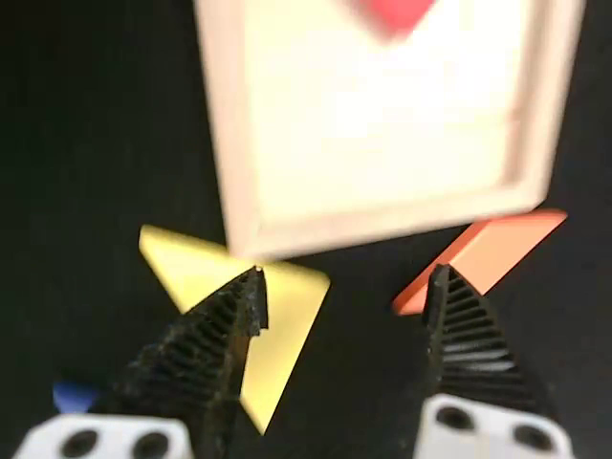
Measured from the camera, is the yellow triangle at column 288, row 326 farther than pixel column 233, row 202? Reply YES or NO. YES
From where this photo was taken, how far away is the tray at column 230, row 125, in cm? Depth: 13.9cm.
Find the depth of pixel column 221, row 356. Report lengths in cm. I'd estimate 9.4cm.
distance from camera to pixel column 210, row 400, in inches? The camera is 3.3in from pixel column 210, row 400.
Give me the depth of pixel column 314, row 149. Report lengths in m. It's 0.152m away.
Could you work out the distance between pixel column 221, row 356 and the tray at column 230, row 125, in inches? Straight line: 3.0in.
